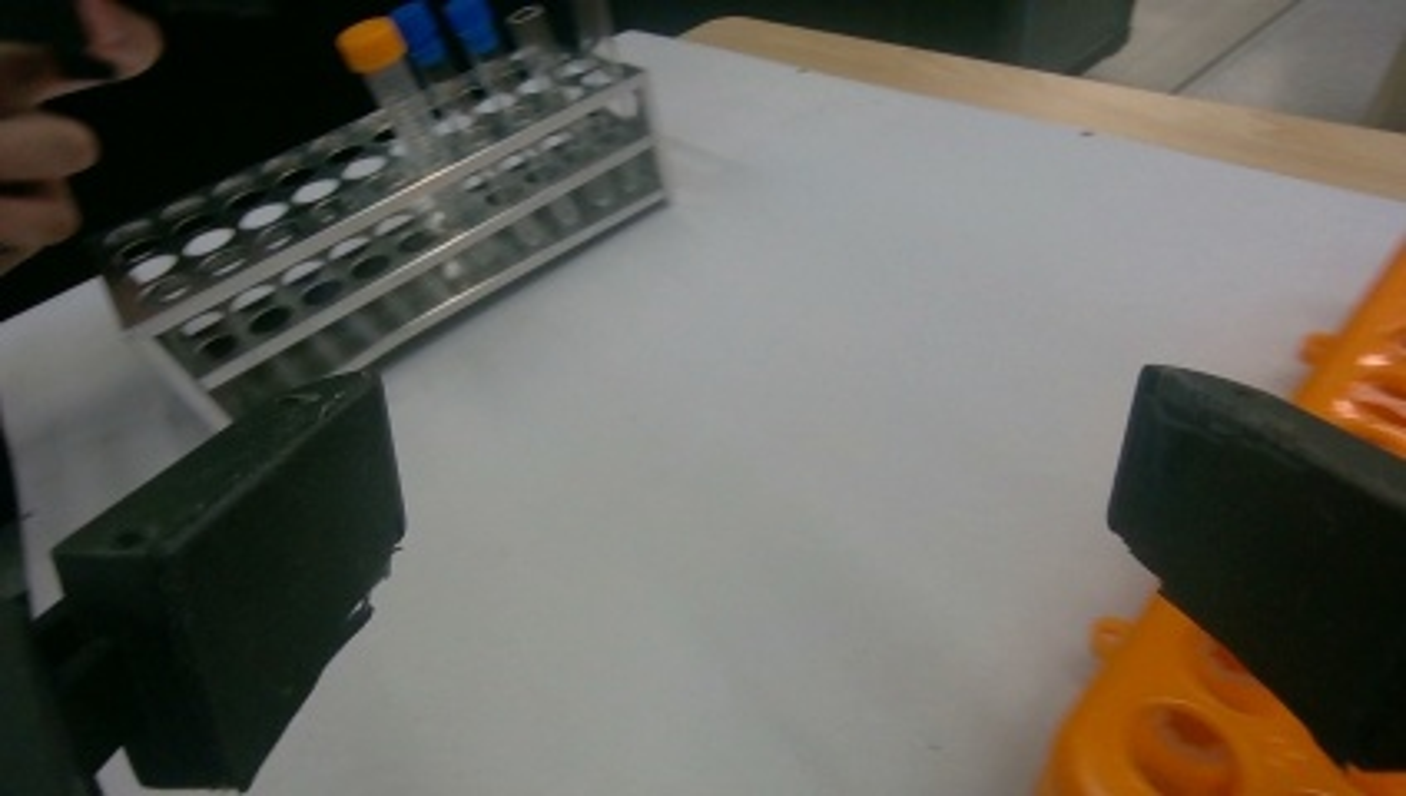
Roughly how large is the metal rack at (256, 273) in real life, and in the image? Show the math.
True size: about 23.9 cm
Opposite edges: (137, 341), (647, 117)
Size in the image = sqrt((647 - 137)^2 + (341 - 117)^2) = 557 px
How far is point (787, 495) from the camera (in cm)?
24.6
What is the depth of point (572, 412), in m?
0.292
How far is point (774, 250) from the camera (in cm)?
34.9
